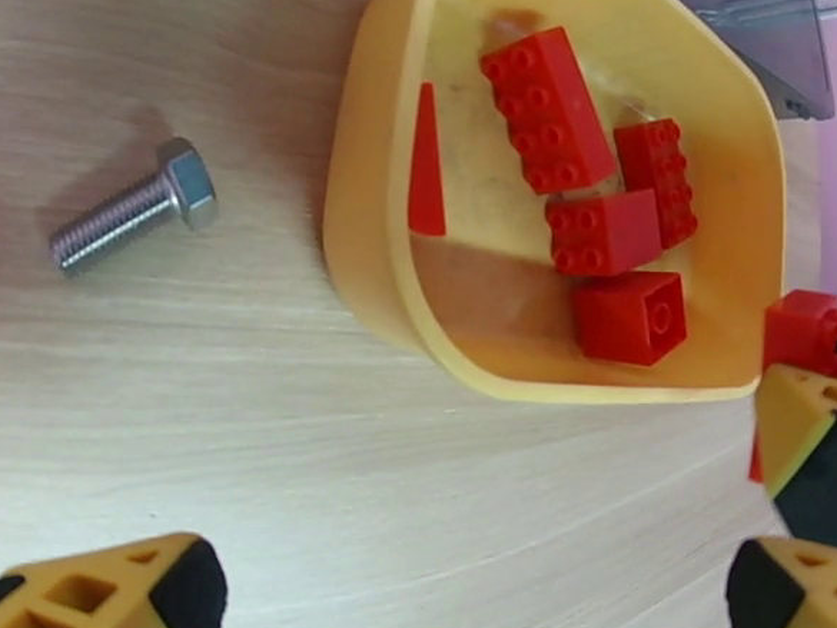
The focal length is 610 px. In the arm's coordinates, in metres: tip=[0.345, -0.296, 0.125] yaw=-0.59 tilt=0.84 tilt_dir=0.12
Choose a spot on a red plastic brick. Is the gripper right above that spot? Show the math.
Red plastic brick: at (627, 315)
Going straight down, the gripper lands at: (241, 443)
Offset right in the picture ≈ 0.146 m
Offset up in the picture ≈ 0.040 m
Picture right, in the arm's axes = (cos(yaw), sin(yaw)) = (cos(-0.59), sin(-0.59)) = (0.831, -0.556)
Picture up, in the arm's axes = (-sin(yaw), cos(yaw)) = (0.556, 0.831)
Move = offset right × picture right + offset up × picture up = 0.146 × (0.831, -0.556) + 0.040 × (0.556, 0.831) = (0.144, -0.048) m
Goal = tip + move = (0.345, -0.296) + (0.144, -0.048) = (0.489, -0.344) m
Distance to move = √(0.144² + (-0.048)²) = 0.152 m
Lined up (within 0.02 m)? 0.152 ≥ 0.02, so no
